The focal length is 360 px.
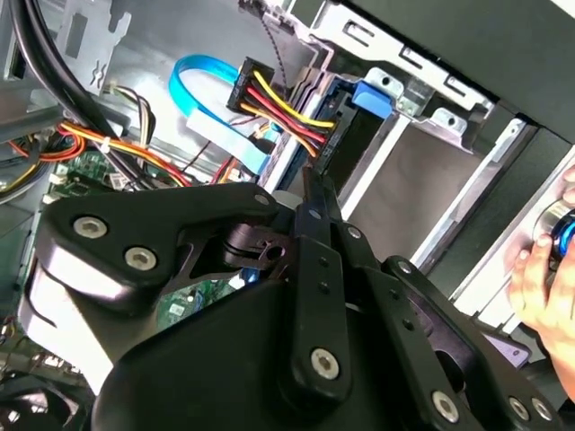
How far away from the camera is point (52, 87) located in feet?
0.60

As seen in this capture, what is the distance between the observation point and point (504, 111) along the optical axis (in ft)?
0.48

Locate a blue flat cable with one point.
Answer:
(182,92)

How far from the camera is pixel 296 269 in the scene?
0.284 ft

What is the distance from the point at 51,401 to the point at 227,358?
35.6cm

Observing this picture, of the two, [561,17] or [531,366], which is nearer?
[561,17]

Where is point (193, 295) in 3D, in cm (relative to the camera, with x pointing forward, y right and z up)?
(35.3, -9.3, -8.2)

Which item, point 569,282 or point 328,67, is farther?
point 569,282

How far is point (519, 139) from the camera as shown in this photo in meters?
0.15

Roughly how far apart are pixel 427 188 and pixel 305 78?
0.11 meters

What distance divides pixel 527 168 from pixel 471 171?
0.097 feet

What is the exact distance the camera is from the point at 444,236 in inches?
6.68

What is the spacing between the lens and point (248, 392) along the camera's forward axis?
0.06 meters

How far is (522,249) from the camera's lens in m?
0.38

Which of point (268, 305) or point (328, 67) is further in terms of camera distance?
point (328, 67)

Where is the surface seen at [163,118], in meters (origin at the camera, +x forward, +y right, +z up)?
(0.303, -0.106, 0.081)

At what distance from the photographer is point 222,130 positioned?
0.13 metres

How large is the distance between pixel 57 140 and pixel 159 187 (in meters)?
0.10
